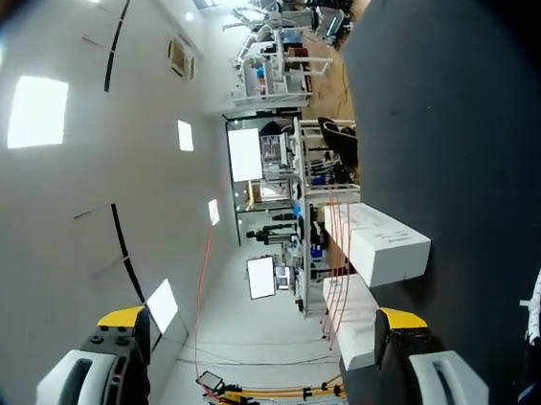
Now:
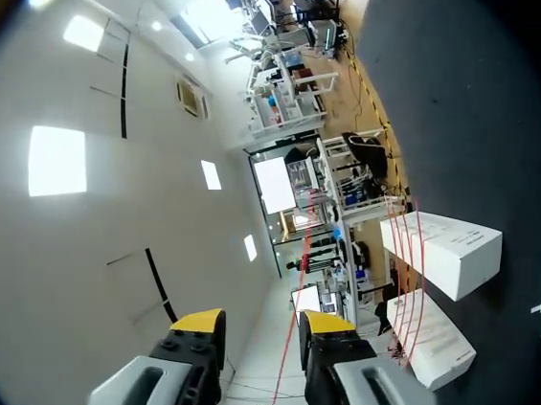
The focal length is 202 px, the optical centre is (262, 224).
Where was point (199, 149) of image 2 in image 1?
[178, 109]
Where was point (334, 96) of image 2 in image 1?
[324, 80]
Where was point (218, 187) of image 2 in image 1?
[190, 148]
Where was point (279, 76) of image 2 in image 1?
[273, 50]
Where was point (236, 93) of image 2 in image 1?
[226, 59]
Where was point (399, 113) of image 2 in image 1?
[364, 114]
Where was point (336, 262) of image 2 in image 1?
[293, 238]
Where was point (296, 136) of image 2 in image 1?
[277, 110]
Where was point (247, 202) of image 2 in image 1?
[216, 167]
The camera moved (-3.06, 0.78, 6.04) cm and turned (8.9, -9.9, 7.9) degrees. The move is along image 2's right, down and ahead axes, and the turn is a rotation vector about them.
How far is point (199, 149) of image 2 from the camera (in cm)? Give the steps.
In image 1: (178, 109)
Lens distortion: too large to triangulate
Estimated depth ≈ 347.6 cm
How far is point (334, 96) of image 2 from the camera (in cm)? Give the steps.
In image 1: (324, 80)
Lens distortion: too large to triangulate
Estimated depth ≈ 271.3 cm
